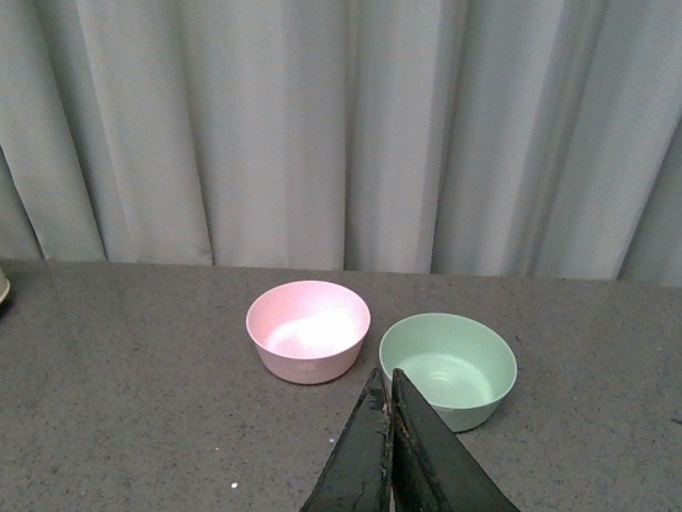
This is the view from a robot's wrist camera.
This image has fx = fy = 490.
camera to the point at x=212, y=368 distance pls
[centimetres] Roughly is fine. 48 cm.
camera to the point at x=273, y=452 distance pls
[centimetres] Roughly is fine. 39 cm.
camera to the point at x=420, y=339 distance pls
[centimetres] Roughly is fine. 48 cm.
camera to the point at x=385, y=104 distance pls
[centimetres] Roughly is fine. 54 cm.
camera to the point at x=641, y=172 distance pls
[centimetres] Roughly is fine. 56 cm.
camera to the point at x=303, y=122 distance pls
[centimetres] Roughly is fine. 53 cm.
